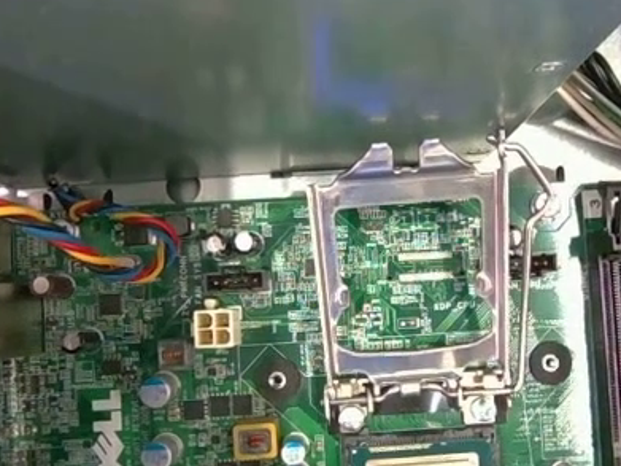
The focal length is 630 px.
Q1. Estimate the distance from the camera to the motherboard at x=111, y=412. I need it in mm. Format: JSON
A1. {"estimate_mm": 173}

Q2. Where along the depth axis is the surface at x=472, y=454, counting from the camera in mm? Format: JSON
A2. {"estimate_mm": 161}

Q3. What's the distance from my viewpoint to the surface at x=304, y=344 in mm? Format: JSON
A3. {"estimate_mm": 172}

Q4. Distance from camera: which is greater, the surface at x=270, y=5 or the surface at x=366, y=417? Format: JSON
A4. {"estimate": "surface at x=366, y=417"}

Q5. distance camera the surface at x=250, y=218
I need it in mm. Format: JSON
A5. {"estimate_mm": 177}

Q6. Determine whether the surface at x=443, y=307 is positioned at a distance of less than 100 millimeters from the camera. Format: JSON
A6. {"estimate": false}

Q7. please estimate depth for the surface at x=131, y=240
I need it in mm. Format: JSON
A7. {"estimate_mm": 176}

